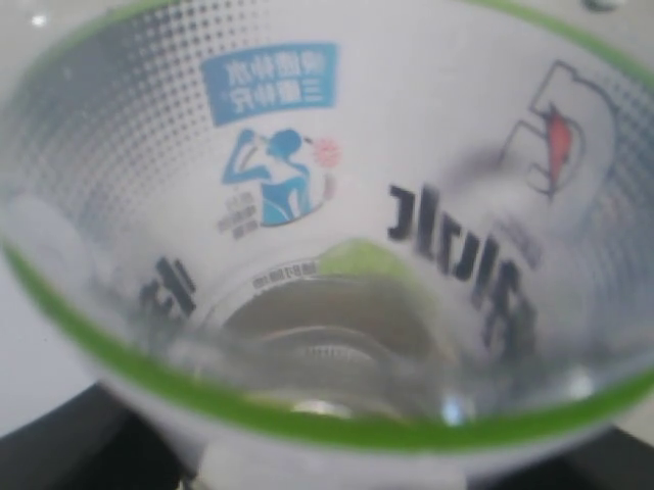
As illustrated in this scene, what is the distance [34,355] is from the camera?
195 millimetres

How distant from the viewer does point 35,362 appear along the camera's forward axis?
193 mm

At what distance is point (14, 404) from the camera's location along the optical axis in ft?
0.601
